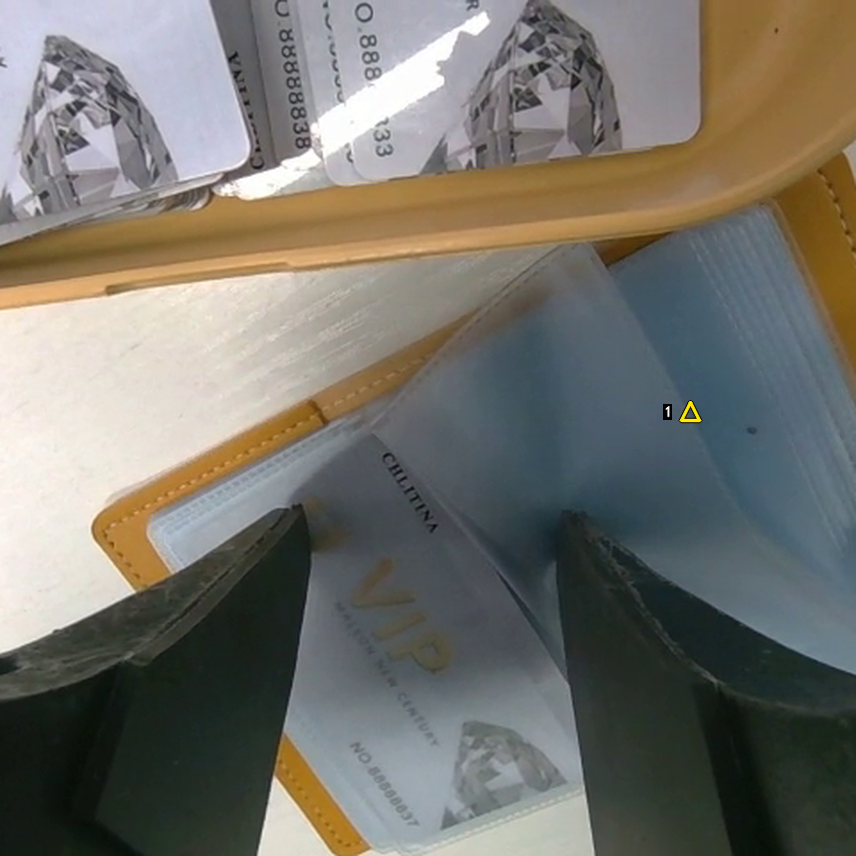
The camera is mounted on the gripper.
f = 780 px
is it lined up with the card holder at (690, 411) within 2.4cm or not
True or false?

false

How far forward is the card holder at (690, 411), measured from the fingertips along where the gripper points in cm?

0.5cm

